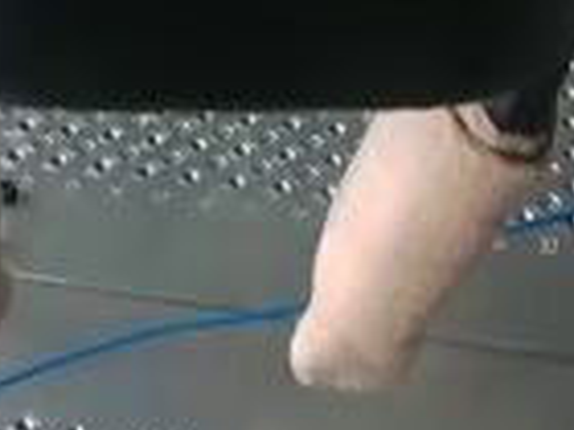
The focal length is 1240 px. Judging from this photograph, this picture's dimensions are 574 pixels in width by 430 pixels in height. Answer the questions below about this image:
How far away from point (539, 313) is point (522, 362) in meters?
0.026

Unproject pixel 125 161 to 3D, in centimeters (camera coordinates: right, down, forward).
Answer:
(-7.1, -2.4, 54.9)

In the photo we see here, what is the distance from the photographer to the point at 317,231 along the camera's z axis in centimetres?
52.8

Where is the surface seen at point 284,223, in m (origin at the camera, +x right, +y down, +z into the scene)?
(-0.001, 0.003, 0.531)

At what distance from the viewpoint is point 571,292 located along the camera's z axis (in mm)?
514

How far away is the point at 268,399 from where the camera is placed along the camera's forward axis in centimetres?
46.9

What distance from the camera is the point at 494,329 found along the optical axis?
49.9cm

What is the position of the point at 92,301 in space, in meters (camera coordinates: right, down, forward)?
(-0.078, 0.035, 0.494)

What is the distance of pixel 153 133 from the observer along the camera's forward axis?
0.564 m

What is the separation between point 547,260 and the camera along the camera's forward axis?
1.723 ft

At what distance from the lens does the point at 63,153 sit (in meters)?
0.551

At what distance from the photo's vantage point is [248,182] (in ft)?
1.791

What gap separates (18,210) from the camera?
0.526 meters
